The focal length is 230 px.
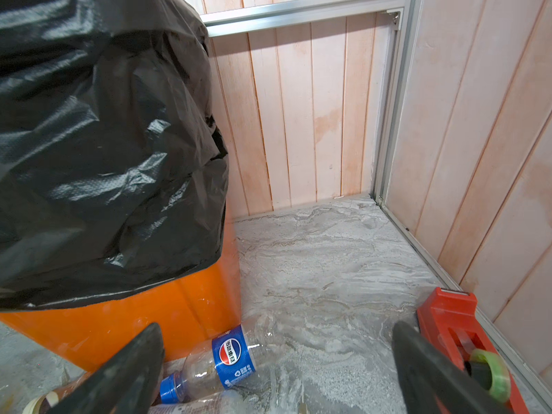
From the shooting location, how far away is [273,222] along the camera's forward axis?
0.56m

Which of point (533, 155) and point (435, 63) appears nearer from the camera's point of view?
point (533, 155)

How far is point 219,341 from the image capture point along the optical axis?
0.979 ft

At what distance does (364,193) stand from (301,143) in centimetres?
22.9

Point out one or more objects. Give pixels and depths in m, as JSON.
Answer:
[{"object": "red tape dispenser", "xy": [459, 344], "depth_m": 0.270}, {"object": "orange bin", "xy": [122, 323], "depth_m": 0.272}]

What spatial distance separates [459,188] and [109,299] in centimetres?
51.8

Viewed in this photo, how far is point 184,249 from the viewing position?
223 mm

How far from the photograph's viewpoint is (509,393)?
21.7cm

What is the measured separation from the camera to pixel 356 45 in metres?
0.45

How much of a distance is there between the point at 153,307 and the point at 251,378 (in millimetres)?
160

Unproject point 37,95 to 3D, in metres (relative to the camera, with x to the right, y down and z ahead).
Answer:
(-0.132, -0.058, 0.126)

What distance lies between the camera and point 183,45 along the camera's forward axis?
0.17m

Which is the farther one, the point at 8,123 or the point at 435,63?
the point at 435,63

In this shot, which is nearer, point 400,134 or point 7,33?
point 7,33

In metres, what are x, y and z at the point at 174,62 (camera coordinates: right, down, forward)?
(-0.077, -0.103, 0.174)

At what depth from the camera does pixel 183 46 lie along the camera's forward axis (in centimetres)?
16.9

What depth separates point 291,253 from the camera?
0.47m

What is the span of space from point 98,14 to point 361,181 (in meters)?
0.60
